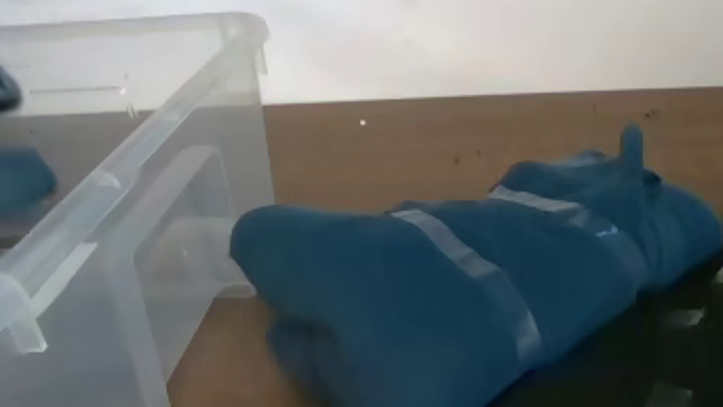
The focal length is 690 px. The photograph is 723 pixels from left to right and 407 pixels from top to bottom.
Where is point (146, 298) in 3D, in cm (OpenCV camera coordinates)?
(-9.0, 4.0, 30.7)

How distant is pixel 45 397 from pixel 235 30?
205 mm

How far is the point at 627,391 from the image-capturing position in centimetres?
23.2

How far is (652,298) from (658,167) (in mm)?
209

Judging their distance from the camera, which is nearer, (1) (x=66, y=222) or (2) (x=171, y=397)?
(1) (x=66, y=222)

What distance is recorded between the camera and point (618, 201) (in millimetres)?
299

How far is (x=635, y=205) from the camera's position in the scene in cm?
29.7

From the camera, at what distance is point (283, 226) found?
29.0cm

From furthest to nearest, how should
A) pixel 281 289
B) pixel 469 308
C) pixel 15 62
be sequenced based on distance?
pixel 15 62 → pixel 281 289 → pixel 469 308

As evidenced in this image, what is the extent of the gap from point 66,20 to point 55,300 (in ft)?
1.595

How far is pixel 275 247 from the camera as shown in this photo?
28.5 cm

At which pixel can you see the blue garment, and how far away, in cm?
[469,294], 26.3 cm

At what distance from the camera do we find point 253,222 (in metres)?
0.295

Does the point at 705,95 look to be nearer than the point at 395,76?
Yes

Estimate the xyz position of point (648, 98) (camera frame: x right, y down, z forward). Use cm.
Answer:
(24.7, -9.1, 56.0)

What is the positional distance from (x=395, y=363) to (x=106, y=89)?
25.4 centimetres

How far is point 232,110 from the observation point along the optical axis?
14.29 inches

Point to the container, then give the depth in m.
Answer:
(70, 230), 0.238 m

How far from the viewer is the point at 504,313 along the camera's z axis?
260 millimetres
